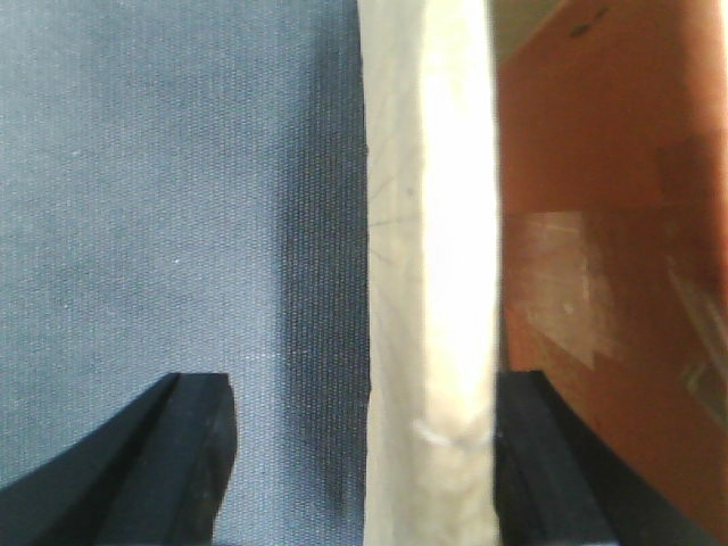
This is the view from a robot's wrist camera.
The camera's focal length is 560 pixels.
Query: How far back from the lens is the spot at <461, 463>? (Unit: cm) Roughly is fine. Just the number.
Result: 9
Query: Could you check which is nearer to the camera, the spot at <697, 447> or the cardboard wall near <432, 286>?
Result: cardboard wall near <432, 286>
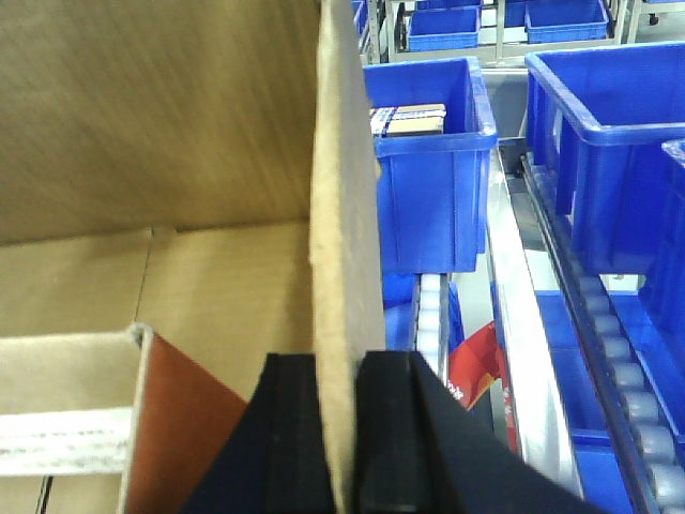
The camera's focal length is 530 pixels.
Query: How far back from the lens is the roller track near <621, 375>? (Unit: cm) Roughly is fine. Just the number.
Result: 48
Query: Could you check which is nearer to the camera, the tall box near <343, 161> or the carton near <177, 429>?
Result: tall box
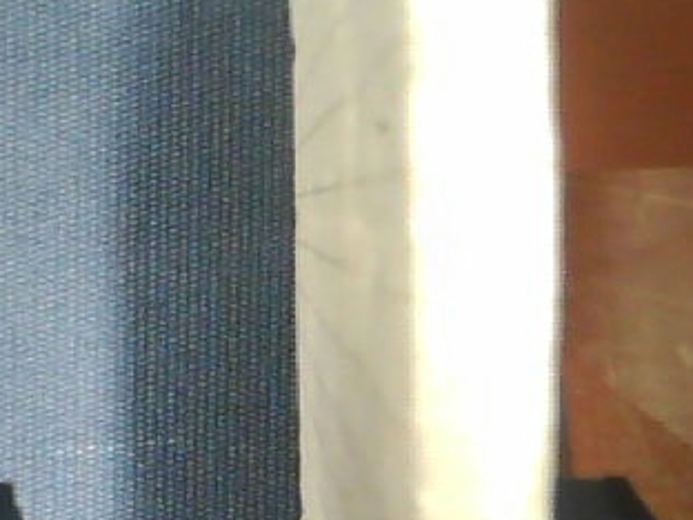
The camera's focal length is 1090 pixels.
Query: How far back from the lens is the box wall near <425, 198>? (Unit: cm) Roughly is fine. Just the number.
Result: 8
Query: Could you check which is nearer to the camera, the spot at <567, 65> or the spot at <503, 243>?
Result: spot at <503, 243>
